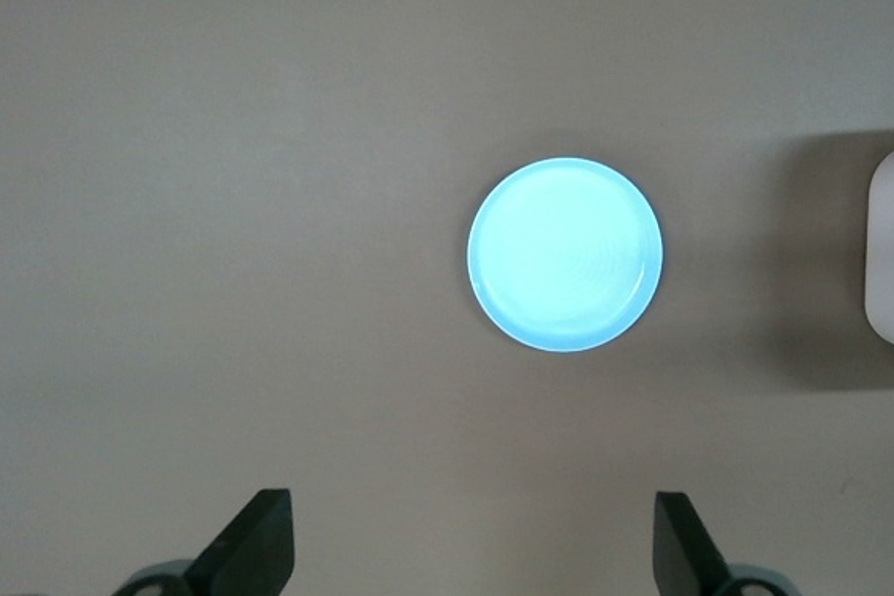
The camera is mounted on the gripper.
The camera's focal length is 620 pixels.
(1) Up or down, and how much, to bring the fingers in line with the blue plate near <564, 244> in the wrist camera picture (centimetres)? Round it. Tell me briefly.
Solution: About 7 centimeters up.
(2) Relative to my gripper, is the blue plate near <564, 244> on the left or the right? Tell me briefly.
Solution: Right, no doubt.
